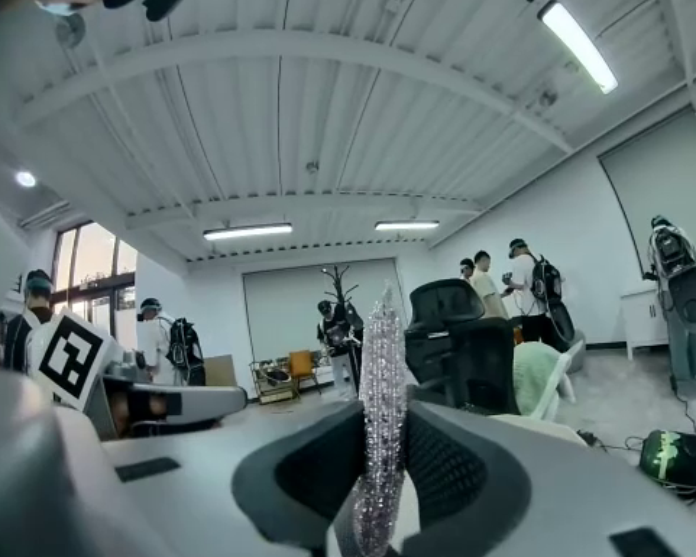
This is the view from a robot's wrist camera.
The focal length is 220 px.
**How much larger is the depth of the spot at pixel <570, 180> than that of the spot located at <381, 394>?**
1.88m.

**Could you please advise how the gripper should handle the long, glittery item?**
Hold it gently but steadily between both jaws, so that its sparkly surface isn't crushed or scraped.

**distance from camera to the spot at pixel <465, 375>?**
0.79m.

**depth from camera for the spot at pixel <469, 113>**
1.69m.

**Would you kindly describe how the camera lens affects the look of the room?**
It bends straight lines, like a fisheye.

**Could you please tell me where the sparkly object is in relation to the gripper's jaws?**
Between the two dark jaws

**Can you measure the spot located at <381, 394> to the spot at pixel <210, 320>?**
4.74m.

